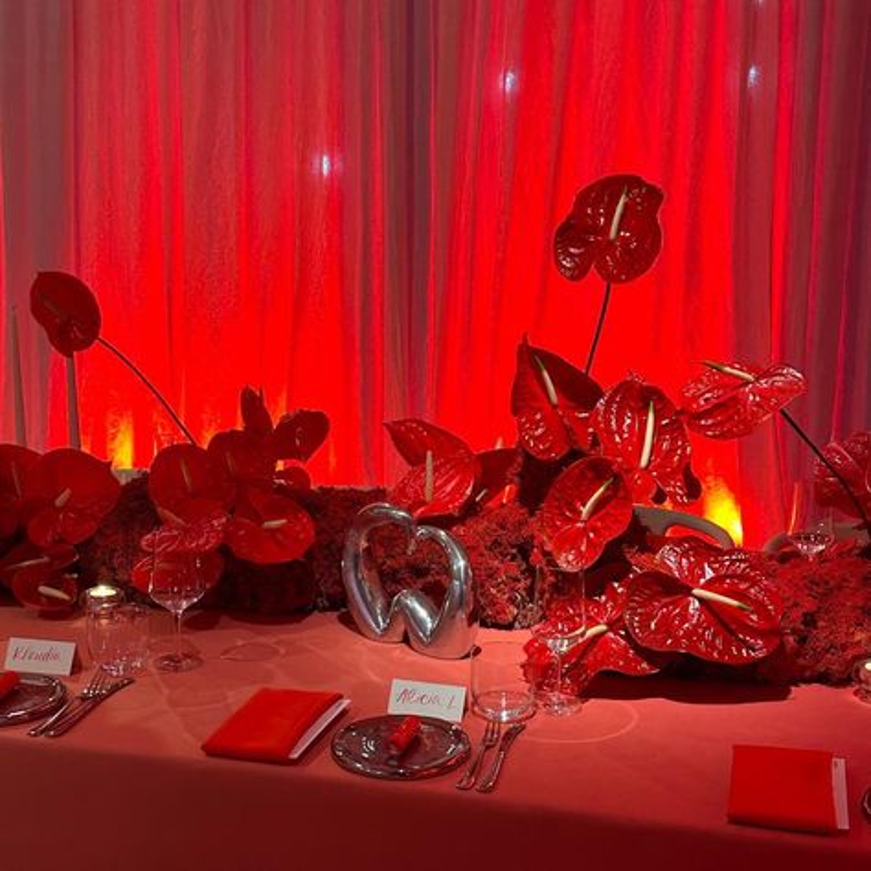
Judging from the image, how far is the silver heart sculpture near column 408, row 603 from the silver knife near column 83, row 710? -> 0.49 m
Please estimate how far the cutlery set near column 79, row 706 lies from the folded napkin near column 276, row 724. -> 0.29 m
From this vantage point, how far off is the cutlery set near column 79, row 706? -> 2.28 m
Pick the nearer of the round silver plate near column 412, row 761 and the silver heart sculpture near column 408, row 603. -> the round silver plate
